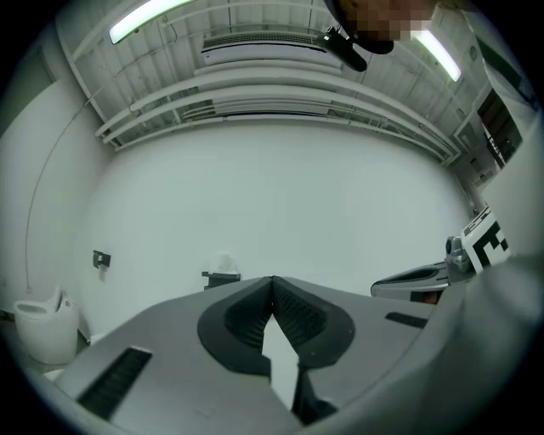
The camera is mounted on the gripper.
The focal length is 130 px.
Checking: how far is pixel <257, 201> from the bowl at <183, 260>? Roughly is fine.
no bowl in view
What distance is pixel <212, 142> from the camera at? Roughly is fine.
106cm
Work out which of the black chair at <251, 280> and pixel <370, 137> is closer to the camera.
not in the image
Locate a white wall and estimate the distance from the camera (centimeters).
<280, 191>, 82cm
